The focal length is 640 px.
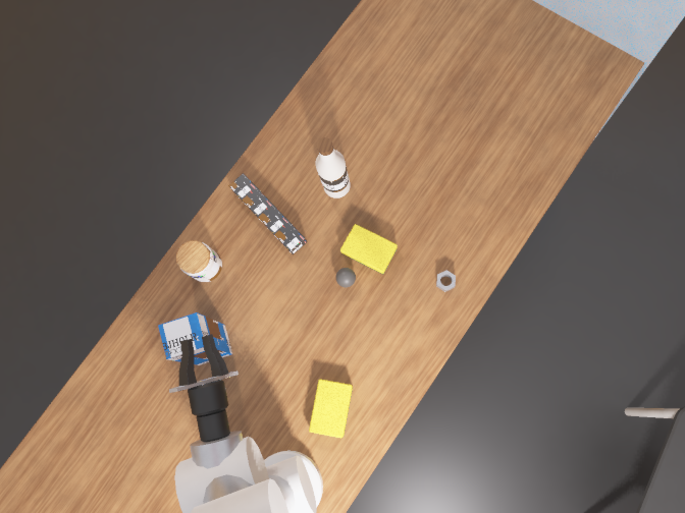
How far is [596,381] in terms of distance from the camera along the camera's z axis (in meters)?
2.170

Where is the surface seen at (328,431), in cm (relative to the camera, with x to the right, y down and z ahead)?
(-2.7, 35.1, 128.5)

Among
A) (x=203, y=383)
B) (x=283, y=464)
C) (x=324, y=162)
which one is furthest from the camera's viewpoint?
(x=324, y=162)

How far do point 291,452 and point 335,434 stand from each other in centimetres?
9.6

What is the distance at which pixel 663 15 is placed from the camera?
128.0 cm

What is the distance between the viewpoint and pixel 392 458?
2176 mm

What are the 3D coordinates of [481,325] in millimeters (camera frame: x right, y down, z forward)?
(494, 244, 2248)

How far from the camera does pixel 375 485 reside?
2163 mm

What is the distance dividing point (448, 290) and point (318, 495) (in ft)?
1.608

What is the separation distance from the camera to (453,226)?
138.7 centimetres

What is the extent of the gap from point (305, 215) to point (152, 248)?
46.57 inches

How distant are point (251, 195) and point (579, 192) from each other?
1.414 m

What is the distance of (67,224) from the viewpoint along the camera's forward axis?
2.476 metres

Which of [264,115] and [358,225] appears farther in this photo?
[264,115]

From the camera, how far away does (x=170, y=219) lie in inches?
96.18

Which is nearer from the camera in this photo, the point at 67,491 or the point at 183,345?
the point at 183,345

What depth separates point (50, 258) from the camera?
245.2 cm
